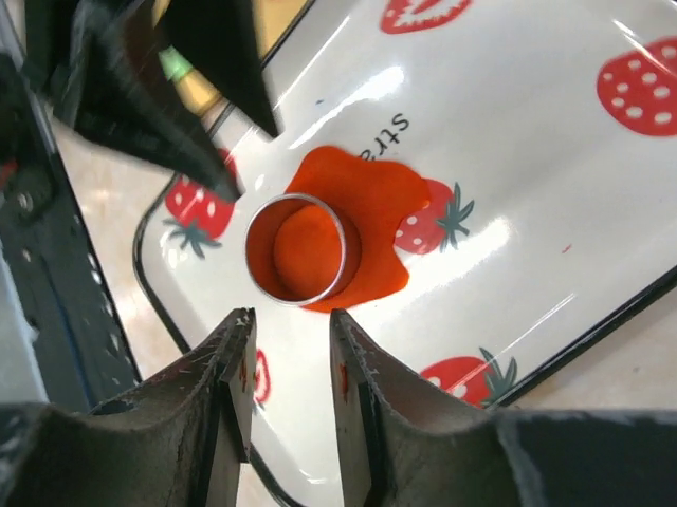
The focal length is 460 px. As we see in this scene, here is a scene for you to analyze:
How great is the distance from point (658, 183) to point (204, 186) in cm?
22.4

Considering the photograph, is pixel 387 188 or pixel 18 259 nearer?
pixel 387 188

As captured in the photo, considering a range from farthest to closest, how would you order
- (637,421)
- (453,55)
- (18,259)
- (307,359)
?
(18,259)
(307,359)
(453,55)
(637,421)

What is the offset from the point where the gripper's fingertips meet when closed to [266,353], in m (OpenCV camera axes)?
(-0.037, 0.050, 0.178)

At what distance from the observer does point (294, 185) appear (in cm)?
32.1

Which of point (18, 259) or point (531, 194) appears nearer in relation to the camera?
point (531, 194)

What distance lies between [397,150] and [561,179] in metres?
0.094

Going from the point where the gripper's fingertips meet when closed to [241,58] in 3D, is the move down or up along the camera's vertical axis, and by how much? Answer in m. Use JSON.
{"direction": "up", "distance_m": 0.108}

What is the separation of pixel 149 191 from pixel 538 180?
301 mm

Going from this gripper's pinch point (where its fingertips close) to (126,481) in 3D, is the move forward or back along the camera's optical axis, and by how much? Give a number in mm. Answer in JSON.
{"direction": "back", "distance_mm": 101}

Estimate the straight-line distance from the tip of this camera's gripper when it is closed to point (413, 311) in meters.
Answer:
0.151

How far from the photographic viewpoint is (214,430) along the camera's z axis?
0.258ft

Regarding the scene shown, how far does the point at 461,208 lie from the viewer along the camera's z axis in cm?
27.6

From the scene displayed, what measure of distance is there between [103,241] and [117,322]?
0.252 ft

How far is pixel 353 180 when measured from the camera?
0.303m

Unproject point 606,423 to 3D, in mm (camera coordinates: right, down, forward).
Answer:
(20, 13, 35)

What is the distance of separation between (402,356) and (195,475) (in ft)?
0.760

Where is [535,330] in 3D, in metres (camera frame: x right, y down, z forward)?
(0.107, 0.042, 0.258)

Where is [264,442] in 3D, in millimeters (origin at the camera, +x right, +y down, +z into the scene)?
(-53, 135, 323)

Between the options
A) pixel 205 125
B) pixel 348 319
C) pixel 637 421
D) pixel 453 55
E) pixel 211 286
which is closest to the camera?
pixel 637 421

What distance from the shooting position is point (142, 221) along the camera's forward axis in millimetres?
382

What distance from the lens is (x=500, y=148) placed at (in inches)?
10.55

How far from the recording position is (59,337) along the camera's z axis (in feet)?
1.367

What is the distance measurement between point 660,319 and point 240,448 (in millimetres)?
221

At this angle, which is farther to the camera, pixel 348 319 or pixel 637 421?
pixel 348 319

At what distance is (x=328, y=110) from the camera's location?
1.025 feet

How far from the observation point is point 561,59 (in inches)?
10.10
